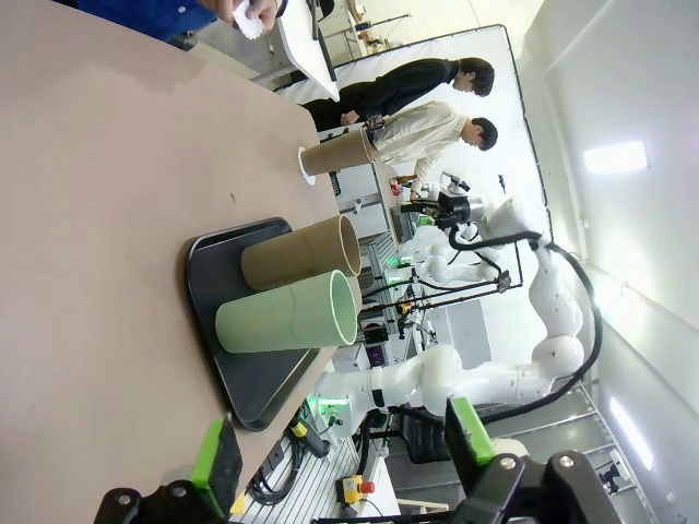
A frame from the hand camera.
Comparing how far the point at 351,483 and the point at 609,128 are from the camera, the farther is the point at 609,128.
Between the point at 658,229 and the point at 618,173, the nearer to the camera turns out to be the point at 658,229.
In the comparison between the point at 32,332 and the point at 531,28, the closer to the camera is the point at 32,332.
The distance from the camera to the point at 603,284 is 3.6 meters.
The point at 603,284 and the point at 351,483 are 3.8 meters apart.
